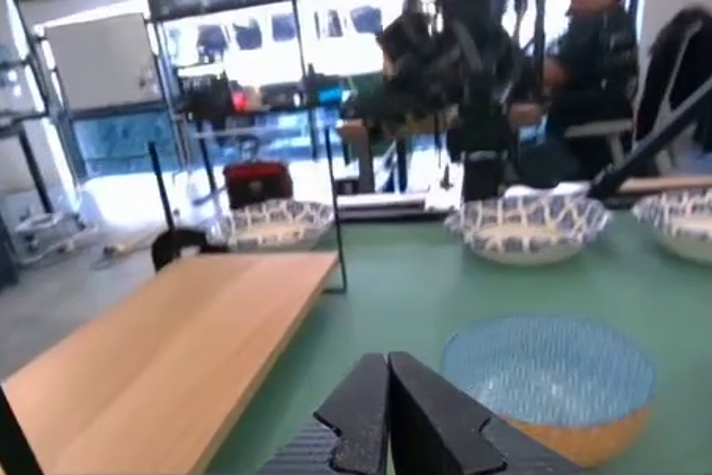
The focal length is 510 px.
> how much do we translate the arm in the plane at right angles to the fingers to target the bowl near (560, 375)
(Unit: cm) Count right and up as positive.
+14.0, -11.8
> How far does the TCP still need to travel forward to reach the level of the bowl near (560, 375), in cm?
20.6
